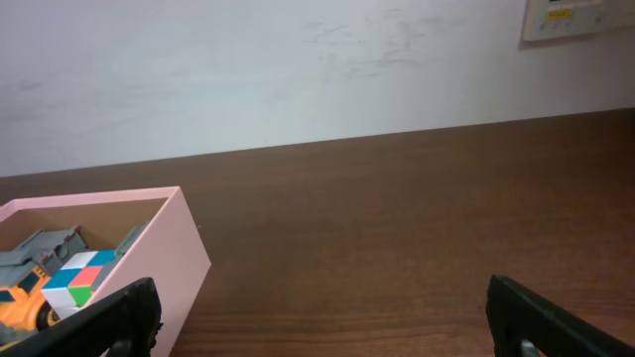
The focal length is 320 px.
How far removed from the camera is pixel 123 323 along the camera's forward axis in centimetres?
7.8

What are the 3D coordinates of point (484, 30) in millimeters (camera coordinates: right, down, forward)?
(280, -242, 526)

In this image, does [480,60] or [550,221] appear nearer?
[550,221]

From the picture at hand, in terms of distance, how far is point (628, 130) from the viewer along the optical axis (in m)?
0.507

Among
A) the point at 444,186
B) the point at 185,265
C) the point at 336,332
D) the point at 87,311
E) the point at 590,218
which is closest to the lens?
the point at 87,311

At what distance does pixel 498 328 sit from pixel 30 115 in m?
0.805

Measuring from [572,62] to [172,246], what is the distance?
67.8 centimetres

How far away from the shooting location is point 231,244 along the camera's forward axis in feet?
1.264

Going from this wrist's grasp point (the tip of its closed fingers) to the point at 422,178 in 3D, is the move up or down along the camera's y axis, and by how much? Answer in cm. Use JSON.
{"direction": "up", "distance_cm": 3.4}

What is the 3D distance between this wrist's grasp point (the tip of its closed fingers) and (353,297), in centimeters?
21.9

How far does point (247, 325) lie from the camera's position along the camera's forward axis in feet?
0.936

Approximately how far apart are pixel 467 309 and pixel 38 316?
376mm

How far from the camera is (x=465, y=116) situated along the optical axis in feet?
1.954

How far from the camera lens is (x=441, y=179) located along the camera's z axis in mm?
449

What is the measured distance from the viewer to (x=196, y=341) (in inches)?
10.94

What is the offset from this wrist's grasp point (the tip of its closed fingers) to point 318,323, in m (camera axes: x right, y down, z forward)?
(0.004, 0.092, 0.183)

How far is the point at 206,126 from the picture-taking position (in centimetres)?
61.5

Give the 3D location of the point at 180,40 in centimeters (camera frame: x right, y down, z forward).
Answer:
(-22.8, -23.3, 54.3)

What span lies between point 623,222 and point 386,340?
29.1 centimetres

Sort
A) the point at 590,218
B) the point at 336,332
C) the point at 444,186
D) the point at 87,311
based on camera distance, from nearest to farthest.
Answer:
the point at 87,311, the point at 336,332, the point at 590,218, the point at 444,186

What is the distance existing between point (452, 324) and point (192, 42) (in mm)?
552

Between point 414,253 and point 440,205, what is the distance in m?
0.094

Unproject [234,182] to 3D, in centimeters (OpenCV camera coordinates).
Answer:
(-12.9, 0.9, 51.9)

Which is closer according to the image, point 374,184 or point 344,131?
point 374,184

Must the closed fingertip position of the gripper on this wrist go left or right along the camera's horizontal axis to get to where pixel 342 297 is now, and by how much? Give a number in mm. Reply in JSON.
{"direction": "right", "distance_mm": 26}

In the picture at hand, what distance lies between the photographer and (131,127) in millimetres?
618

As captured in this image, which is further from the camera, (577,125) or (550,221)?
(577,125)
